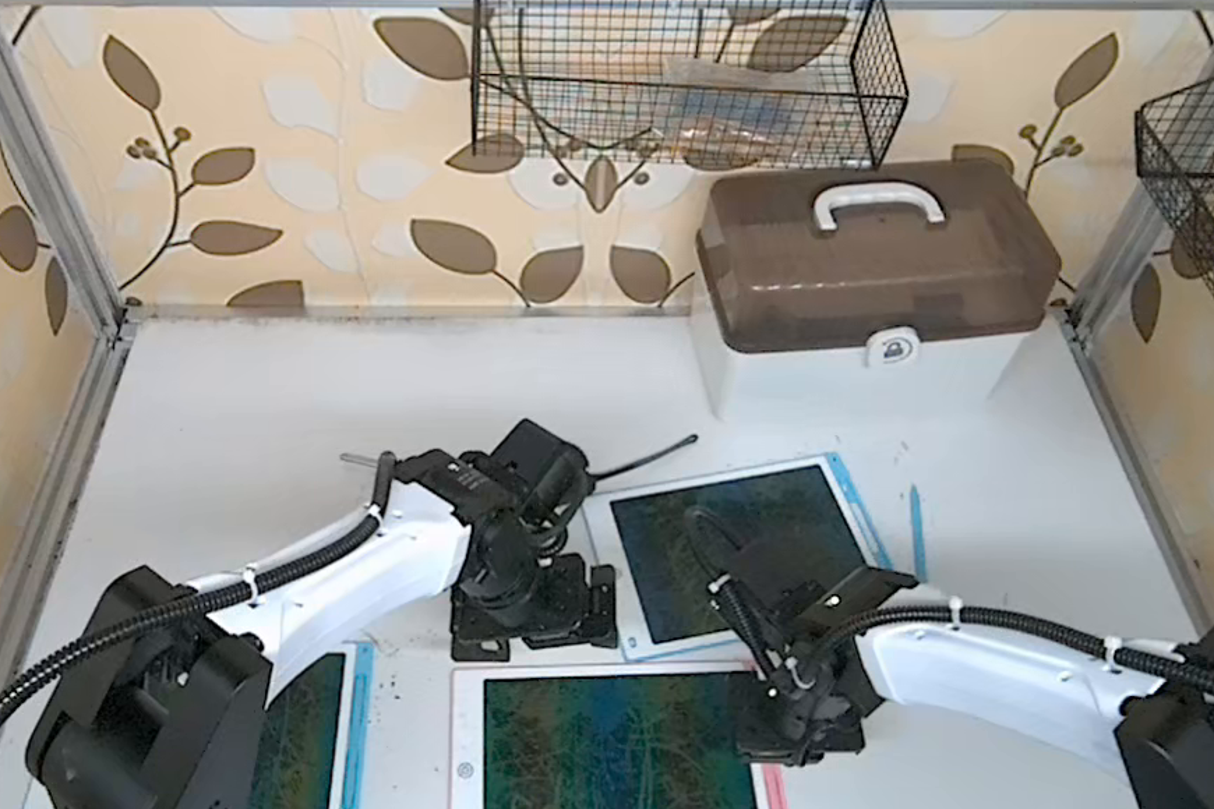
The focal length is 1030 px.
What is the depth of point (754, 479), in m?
1.077
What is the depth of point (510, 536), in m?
0.657
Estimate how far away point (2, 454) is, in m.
1.030
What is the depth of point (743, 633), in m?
0.748
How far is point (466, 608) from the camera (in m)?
0.819
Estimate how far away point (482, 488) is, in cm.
66.5
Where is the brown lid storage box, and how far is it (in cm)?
(821, 306), 109.4 cm
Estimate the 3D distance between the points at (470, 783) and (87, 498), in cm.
51.8
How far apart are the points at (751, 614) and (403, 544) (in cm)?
28.4
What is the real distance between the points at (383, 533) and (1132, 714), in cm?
39.0
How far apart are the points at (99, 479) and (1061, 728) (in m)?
0.941
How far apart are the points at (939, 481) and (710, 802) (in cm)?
43.1
